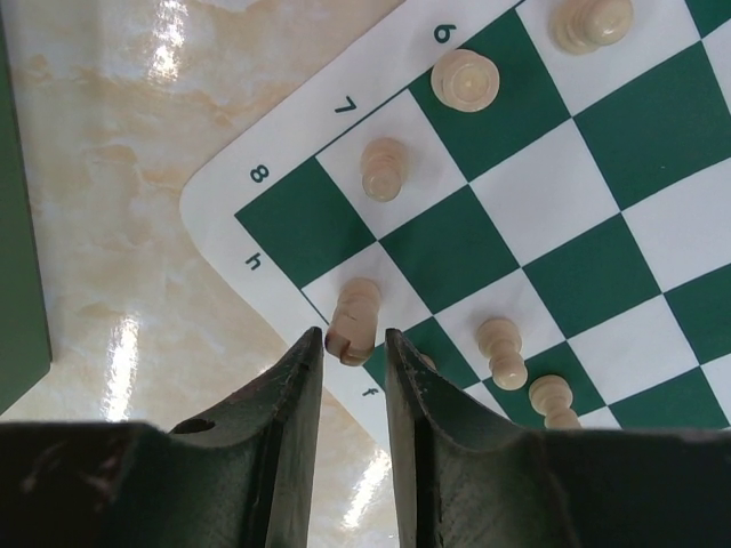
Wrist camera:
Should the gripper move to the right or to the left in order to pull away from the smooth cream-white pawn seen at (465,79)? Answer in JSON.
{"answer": "left"}
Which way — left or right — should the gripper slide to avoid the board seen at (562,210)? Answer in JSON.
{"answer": "left"}
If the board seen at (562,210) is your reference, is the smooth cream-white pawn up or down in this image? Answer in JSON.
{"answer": "up"}
